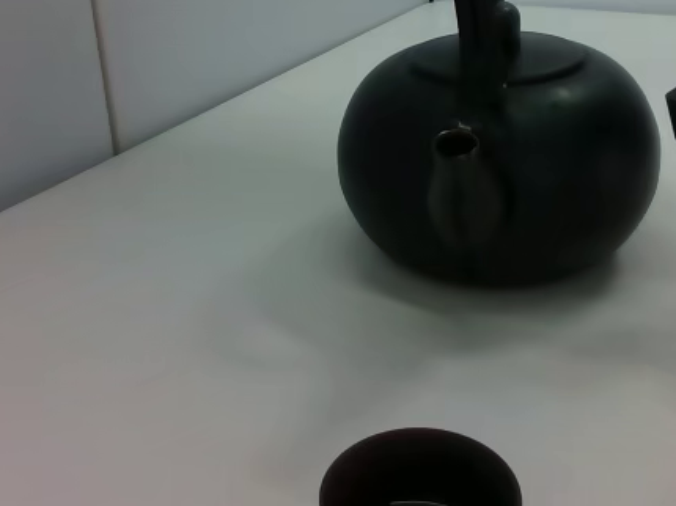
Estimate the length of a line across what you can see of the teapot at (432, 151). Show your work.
Physical span ≈ 11.1 cm
Opposite edges: (353, 216), (569, 41)
Span in the image = sqrt((569 - 353)^2 + (216 - 41)^2) = 278 px
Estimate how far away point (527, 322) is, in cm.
36.3
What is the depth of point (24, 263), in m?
0.44
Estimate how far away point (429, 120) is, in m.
0.36
